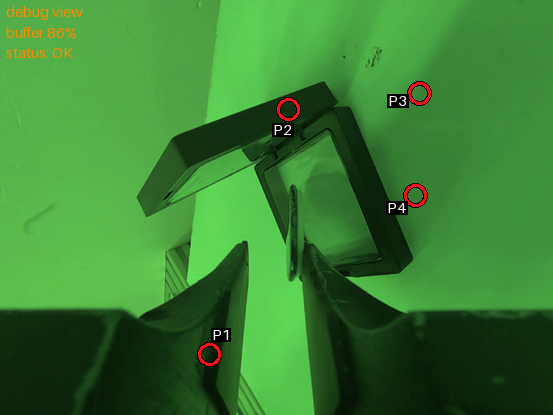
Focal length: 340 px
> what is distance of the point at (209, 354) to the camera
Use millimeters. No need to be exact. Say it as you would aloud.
sixty millimetres
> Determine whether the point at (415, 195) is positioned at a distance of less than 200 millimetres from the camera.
yes
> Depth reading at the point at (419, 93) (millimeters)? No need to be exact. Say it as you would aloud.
one hundred nine millimetres
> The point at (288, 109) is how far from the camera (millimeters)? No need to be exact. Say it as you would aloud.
one hundred twenty millimetres
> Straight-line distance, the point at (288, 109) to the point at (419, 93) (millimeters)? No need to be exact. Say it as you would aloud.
forty-four millimetres
